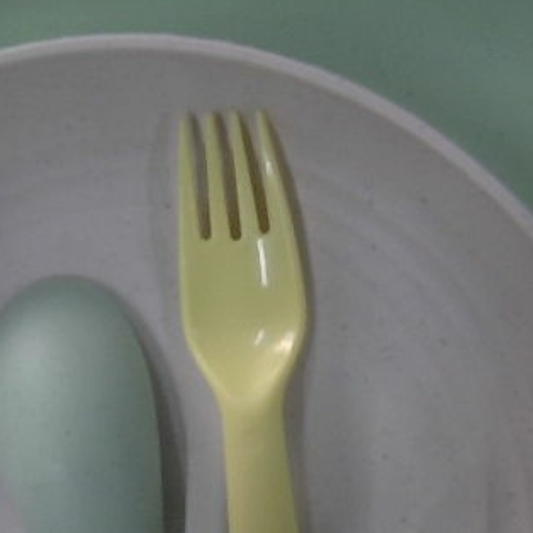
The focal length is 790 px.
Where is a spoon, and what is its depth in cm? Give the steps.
Pixel: (67, 387)
Edge pixels: (12, 494), (160, 472)
Apparent span = sqrt((160 - 12)^2 + (494 - 472)^2) = 150 px
Actual span ≈ 3.0 cm
Distance from the camera = focal length * actual span / apparent span = 790 * 3.0 / 150 = 15.8 cm
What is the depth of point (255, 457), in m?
0.159
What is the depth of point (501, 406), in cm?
15.5
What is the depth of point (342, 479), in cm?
16.4
